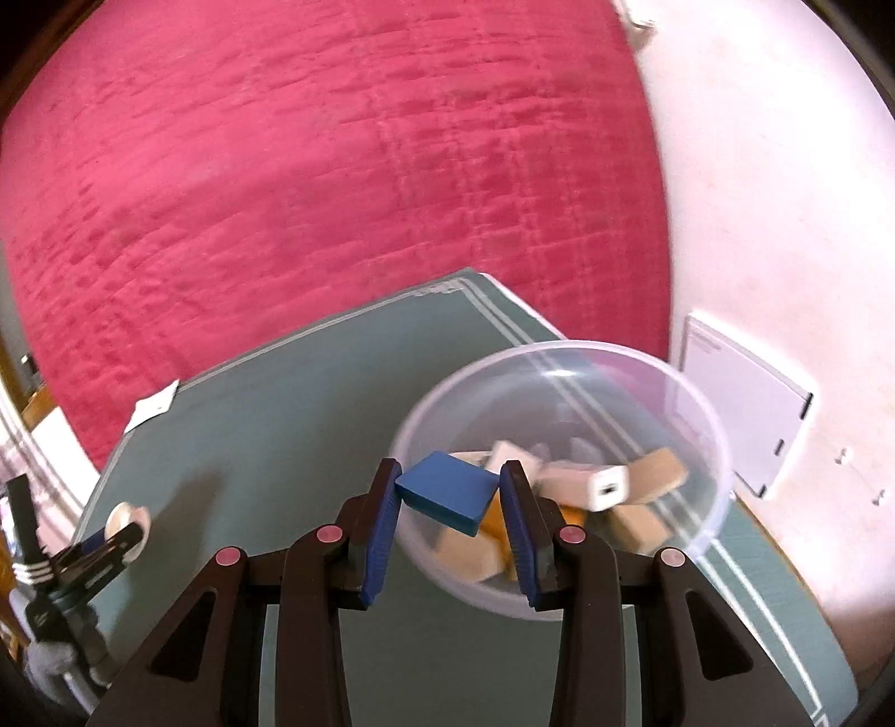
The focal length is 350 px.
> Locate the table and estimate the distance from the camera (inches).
<291, 403>, 15.2 inches
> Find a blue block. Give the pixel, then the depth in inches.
<448, 491>, 4.3 inches
